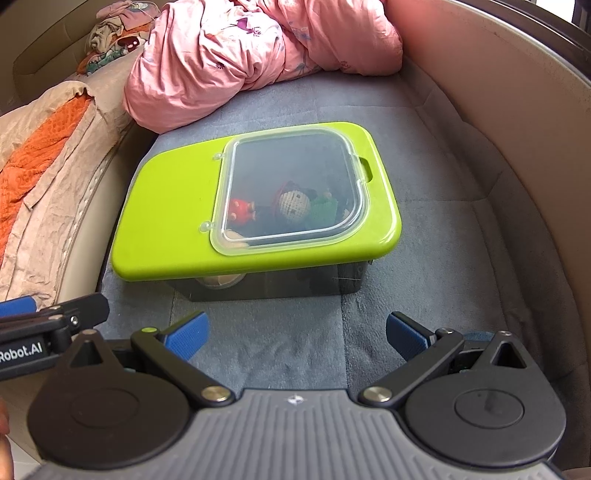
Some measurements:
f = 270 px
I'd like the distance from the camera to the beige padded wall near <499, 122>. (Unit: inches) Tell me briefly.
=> From the lens, the beige padded wall near <499, 122> is about 15.1 in away.
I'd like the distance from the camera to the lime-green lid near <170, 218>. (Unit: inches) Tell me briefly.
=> From the lens, the lime-green lid near <170, 218> is about 12.6 in away.
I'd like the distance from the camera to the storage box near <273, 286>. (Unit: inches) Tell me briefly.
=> From the lens, the storage box near <273, 286> is about 16.2 in away.
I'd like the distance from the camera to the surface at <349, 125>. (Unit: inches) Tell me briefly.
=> From the lens, the surface at <349, 125> is about 14.6 in away.
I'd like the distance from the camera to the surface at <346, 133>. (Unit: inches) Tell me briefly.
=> From the lens, the surface at <346, 133> is about 14.2 in away.
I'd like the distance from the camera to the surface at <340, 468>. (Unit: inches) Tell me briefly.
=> From the lens, the surface at <340, 468> is about 1.4 in away.
